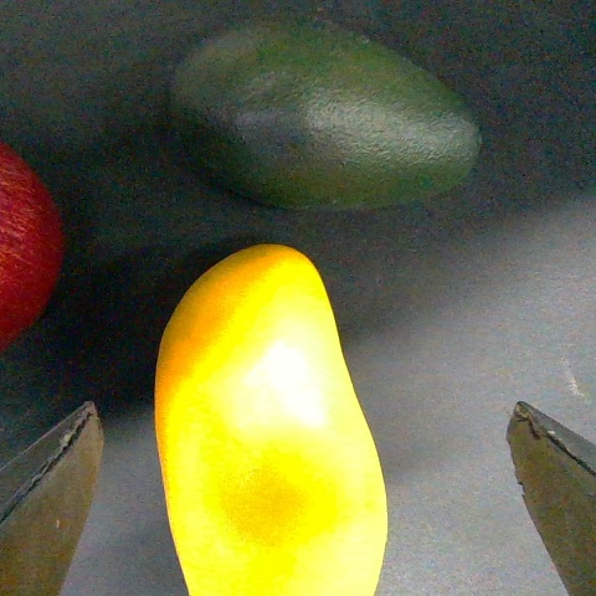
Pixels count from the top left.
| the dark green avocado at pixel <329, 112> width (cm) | 5.2 |
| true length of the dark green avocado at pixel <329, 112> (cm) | 9.3 |
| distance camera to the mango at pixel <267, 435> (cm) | 12.2 |
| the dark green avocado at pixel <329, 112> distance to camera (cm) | 13.6 |
